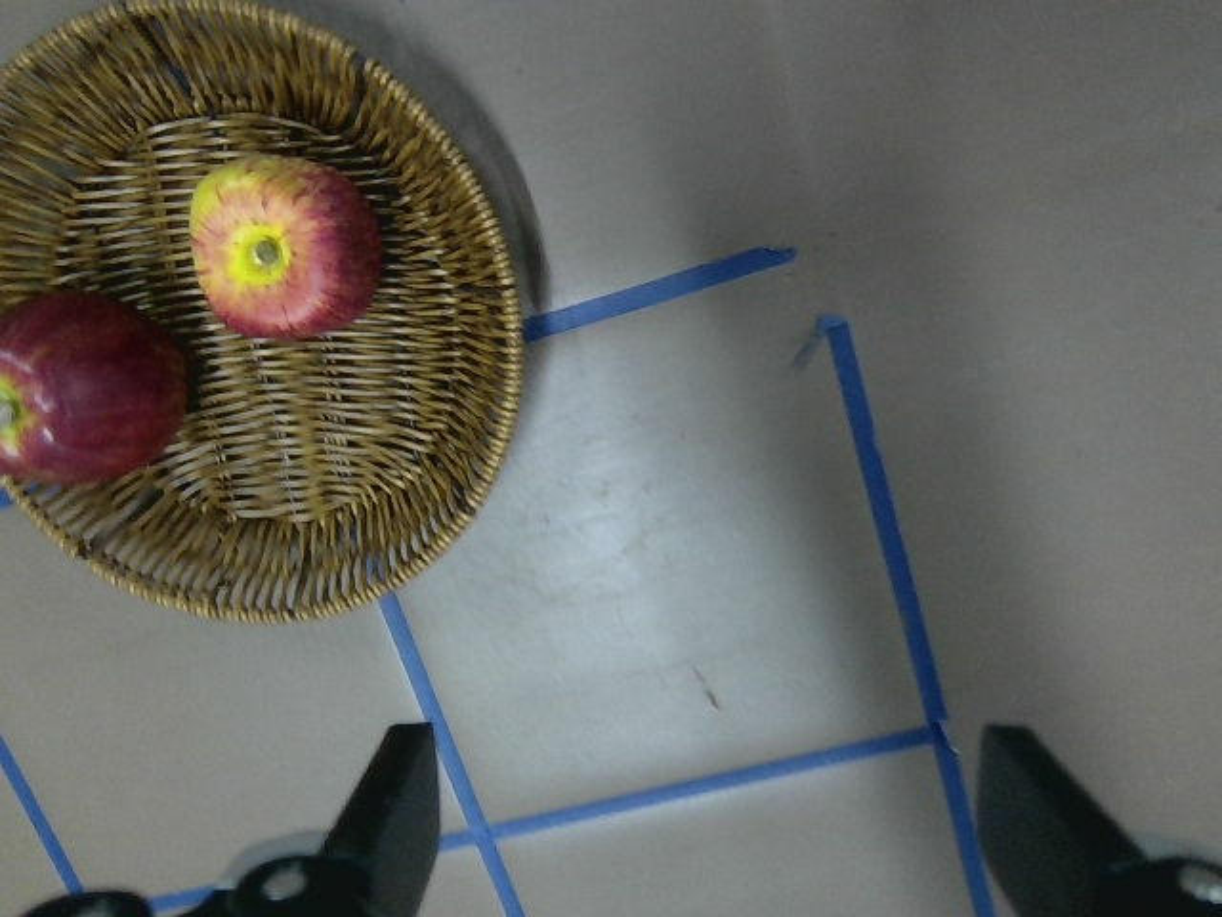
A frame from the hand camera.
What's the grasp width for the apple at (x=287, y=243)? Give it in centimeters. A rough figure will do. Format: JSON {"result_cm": 7}
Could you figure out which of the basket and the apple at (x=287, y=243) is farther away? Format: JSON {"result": "basket"}
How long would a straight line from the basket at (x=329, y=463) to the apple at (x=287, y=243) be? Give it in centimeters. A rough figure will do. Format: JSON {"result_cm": 12}
